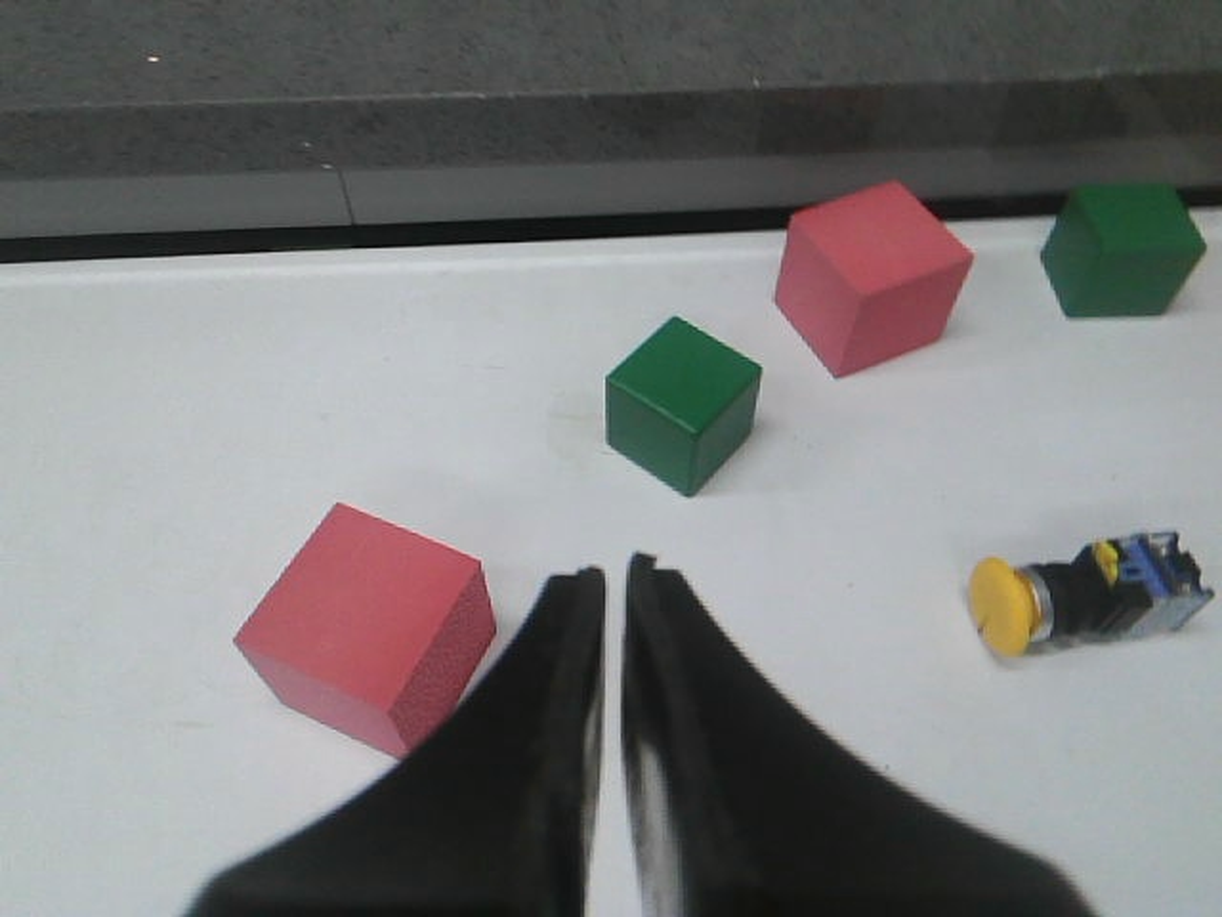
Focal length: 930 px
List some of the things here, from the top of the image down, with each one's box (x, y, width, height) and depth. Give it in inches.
red cube: [775, 181, 197, 195], 16.3 in
green cube: [1041, 183, 164, 134], 17.3 in
green cube: [605, 317, 157, 180], 15.2 in
red cube: [235, 504, 260, 253], 12.4 in

